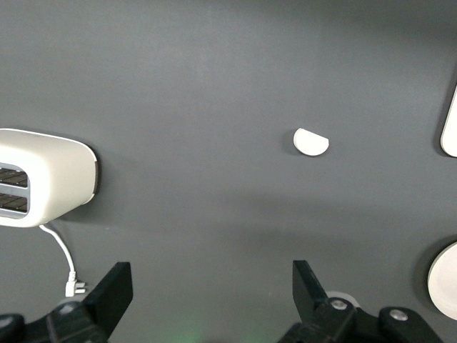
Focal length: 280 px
The length of the bun is about 7 cm.
To grasp the bun, the gripper must open about 4 cm.
The depth at the bun is 53 cm.
